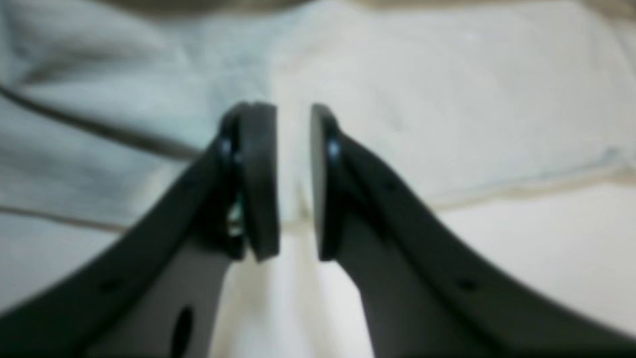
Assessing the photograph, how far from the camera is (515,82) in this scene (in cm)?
19.6

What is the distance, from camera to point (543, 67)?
0.650 feet

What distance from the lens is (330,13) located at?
6.53 inches

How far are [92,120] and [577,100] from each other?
9.40 inches

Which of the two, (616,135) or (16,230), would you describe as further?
(616,135)

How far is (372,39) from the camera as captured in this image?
6.96 inches

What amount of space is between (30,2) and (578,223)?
285mm

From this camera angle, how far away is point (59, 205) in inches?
5.86

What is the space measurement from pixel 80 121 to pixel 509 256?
0.221 m

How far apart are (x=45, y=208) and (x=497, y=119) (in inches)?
8.50

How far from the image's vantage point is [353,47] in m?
0.173

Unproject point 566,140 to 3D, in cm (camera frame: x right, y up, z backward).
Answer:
(13.0, 2.1, -20.3)

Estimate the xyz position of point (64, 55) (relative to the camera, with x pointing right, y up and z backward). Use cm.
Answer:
(-10.3, 5.0, -14.0)

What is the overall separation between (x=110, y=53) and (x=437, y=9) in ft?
0.502

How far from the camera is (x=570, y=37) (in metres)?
0.200

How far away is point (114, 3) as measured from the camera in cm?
14.3

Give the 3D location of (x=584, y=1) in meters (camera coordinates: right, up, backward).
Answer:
(0.139, 0.094, -0.198)

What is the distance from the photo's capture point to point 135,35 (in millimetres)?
147

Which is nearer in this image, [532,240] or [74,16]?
[74,16]

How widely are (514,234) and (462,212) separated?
3.4 centimetres
